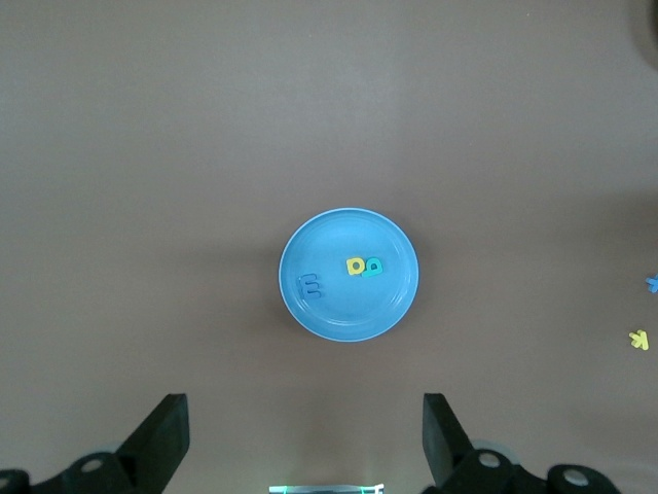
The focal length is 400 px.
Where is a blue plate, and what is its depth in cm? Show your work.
Pixel: (348, 268)
Edge pixels: (279, 274), (417, 274)
Apparent size = 417 - 279 = 138 px
True size ≈ 19.7 cm
Depth = focal length * true size / apparent size = 400 * 19.7 / 138 = 57.1 cm
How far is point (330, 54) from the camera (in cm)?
52.4
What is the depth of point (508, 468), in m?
0.10
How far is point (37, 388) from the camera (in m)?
0.62
